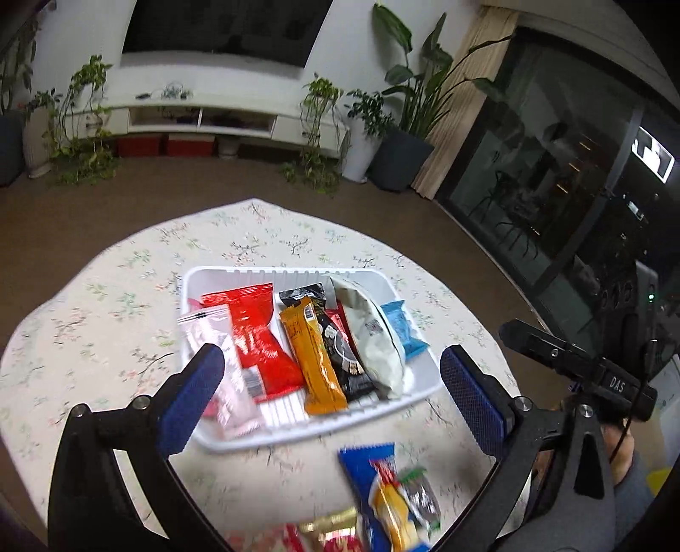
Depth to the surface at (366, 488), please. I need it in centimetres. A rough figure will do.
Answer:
Estimated at 17 cm.
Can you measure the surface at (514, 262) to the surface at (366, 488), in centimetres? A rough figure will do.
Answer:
Looks like 265 cm.
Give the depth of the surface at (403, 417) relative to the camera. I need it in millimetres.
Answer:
It's 266 mm away.
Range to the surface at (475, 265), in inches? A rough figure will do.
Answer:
Close to 72 in.
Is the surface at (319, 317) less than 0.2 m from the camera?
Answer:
nope
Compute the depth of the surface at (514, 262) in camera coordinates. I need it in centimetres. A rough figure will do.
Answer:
Somewhere near 212 cm.
